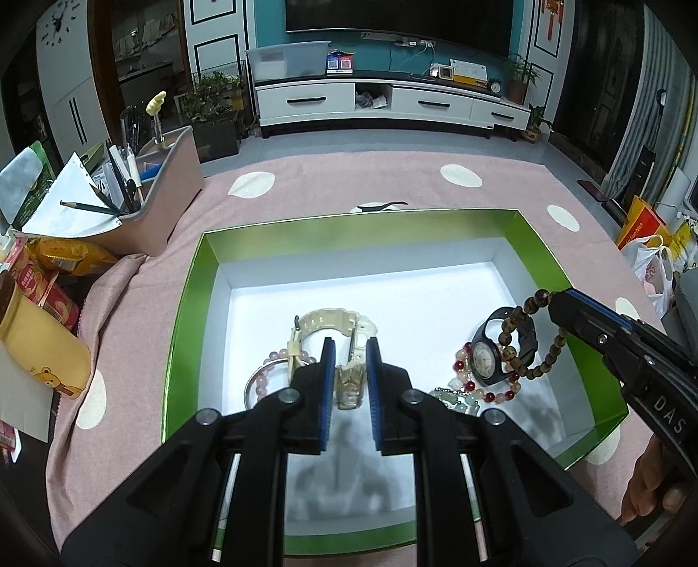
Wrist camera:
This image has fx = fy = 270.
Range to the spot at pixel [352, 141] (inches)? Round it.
58
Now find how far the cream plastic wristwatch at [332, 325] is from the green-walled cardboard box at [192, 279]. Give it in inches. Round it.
4
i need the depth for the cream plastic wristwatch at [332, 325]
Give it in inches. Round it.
8
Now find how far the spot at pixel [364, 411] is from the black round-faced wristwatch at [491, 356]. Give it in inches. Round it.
4
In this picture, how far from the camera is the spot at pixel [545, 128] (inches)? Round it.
72
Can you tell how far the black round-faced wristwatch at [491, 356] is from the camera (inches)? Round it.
7
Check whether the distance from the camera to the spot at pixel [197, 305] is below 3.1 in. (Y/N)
N.
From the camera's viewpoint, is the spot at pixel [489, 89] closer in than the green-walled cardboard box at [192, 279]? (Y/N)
N.
